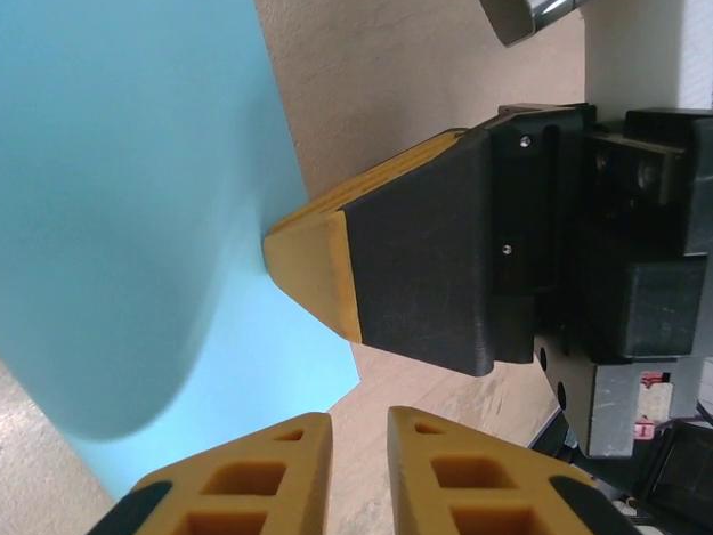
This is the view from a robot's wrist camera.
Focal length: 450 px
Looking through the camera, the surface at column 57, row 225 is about 0.098 metres away.
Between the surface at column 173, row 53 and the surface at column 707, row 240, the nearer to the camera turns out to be the surface at column 707, row 240.
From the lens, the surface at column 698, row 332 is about 0.082 metres away.
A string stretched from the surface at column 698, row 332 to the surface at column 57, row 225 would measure 0.133 metres.
